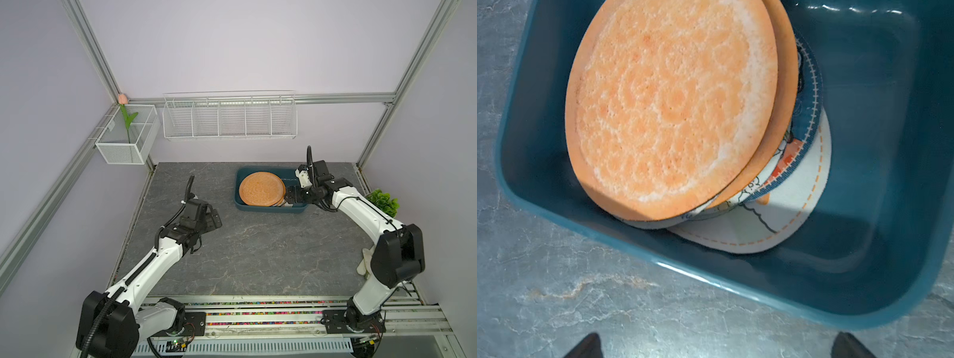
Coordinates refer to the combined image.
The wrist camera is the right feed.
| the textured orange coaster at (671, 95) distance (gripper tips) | 18.4cm |
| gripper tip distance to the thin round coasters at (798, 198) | 16.1cm |
